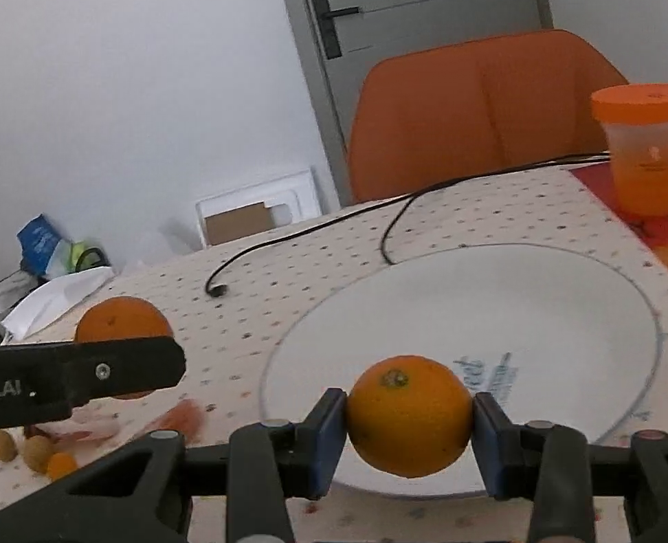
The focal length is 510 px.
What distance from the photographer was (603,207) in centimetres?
41.1

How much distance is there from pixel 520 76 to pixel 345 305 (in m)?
0.591

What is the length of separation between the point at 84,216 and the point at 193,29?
85.0cm

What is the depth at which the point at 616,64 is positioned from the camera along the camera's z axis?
1.156 m

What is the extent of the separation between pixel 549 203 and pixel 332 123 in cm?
134.2

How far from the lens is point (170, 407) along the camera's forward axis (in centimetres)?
33.9

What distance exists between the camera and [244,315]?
0.431 m

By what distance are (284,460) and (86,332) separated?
11.9cm

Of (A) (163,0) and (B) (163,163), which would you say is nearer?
(A) (163,0)

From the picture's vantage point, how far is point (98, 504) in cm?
6.3

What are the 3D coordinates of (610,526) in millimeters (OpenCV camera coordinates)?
(102, 99, 157)

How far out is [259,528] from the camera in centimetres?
6.2

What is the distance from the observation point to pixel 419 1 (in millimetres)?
1522

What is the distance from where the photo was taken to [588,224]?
1.275 feet

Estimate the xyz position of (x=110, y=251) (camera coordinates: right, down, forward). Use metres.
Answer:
(-0.915, -0.080, 1.954)

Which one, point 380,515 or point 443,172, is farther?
point 443,172

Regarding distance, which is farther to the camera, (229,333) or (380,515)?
(229,333)

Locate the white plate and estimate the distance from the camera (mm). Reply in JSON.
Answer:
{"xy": [535, 306], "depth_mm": 290}
